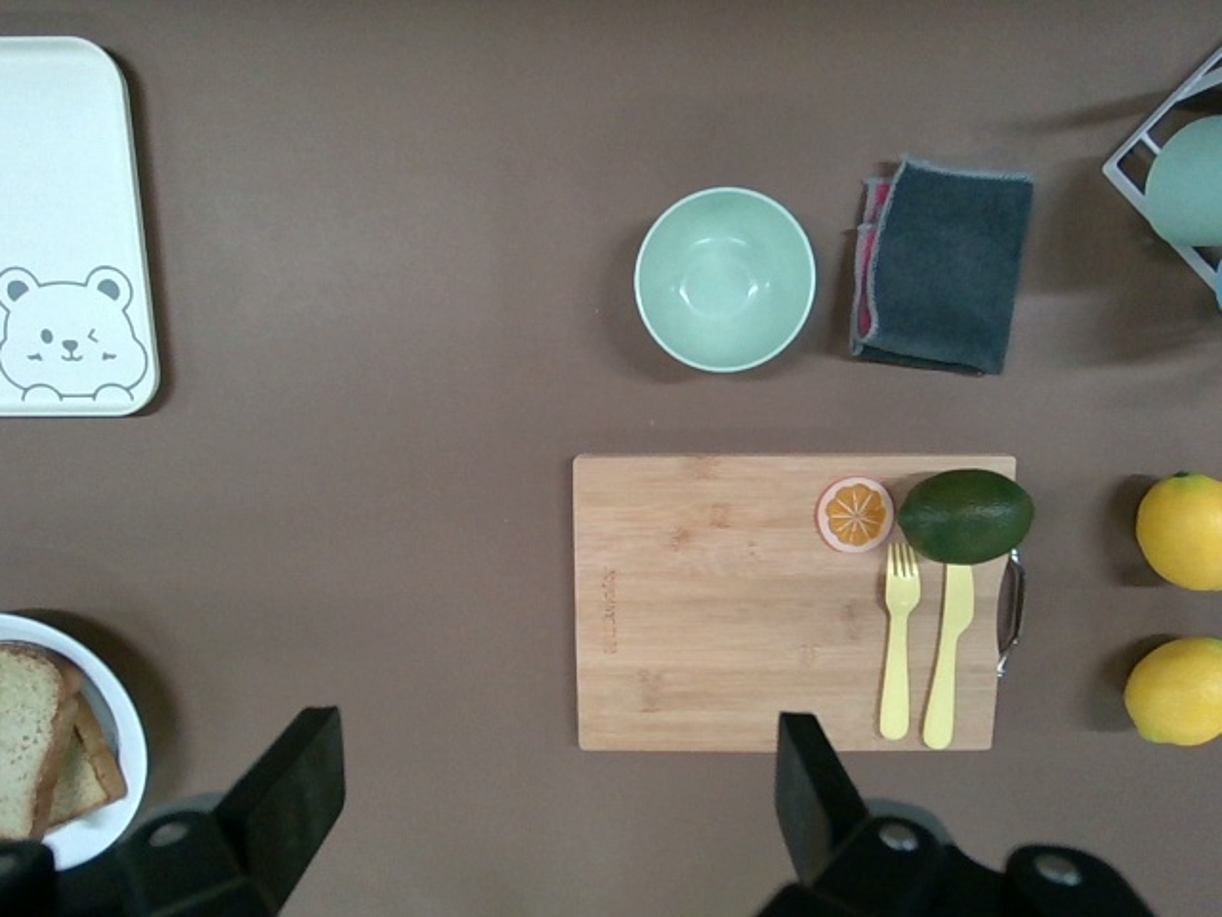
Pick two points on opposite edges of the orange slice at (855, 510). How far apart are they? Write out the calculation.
Actual size ~ 5.5 cm
Edge pixels: (855, 478), (855, 551)
Size in pixels = 551 - 478 = 73 px
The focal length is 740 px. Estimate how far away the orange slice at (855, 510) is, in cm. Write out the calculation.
Depth = focal length * actual size / size in pixels = 740 * 5.5 / 73 = 55.8 cm
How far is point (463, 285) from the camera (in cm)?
55.0
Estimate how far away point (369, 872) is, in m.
0.630
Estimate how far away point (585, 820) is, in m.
0.616
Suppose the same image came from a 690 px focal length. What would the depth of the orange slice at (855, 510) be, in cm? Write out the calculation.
Depth = focal length * actual size / size in pixels = 690 * 5.5 / 73 = 52.0 cm
